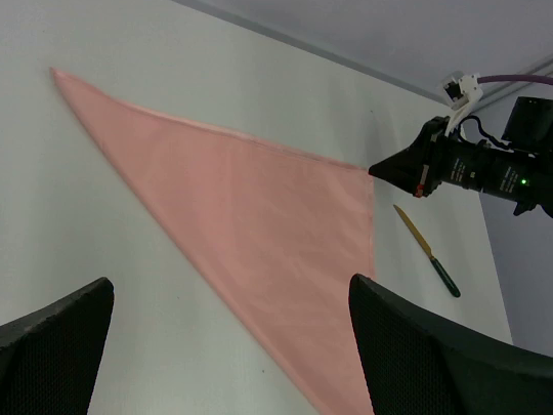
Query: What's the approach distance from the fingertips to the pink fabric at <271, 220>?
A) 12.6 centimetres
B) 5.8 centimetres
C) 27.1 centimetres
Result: C
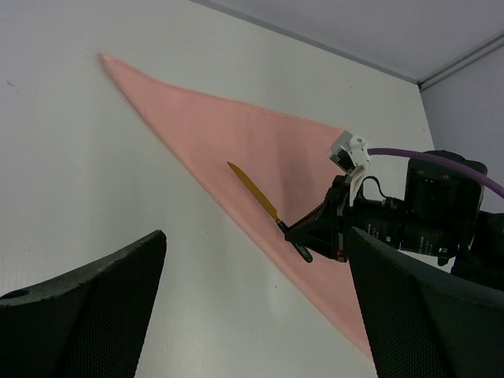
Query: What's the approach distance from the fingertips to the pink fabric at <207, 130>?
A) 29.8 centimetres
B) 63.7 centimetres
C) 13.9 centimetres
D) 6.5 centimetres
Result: A
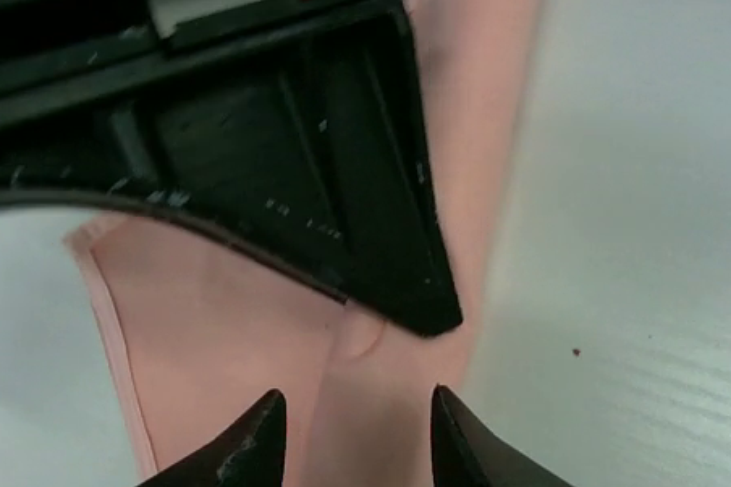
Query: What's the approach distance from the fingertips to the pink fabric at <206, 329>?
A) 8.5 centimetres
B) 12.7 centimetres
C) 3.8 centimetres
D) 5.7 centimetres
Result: D
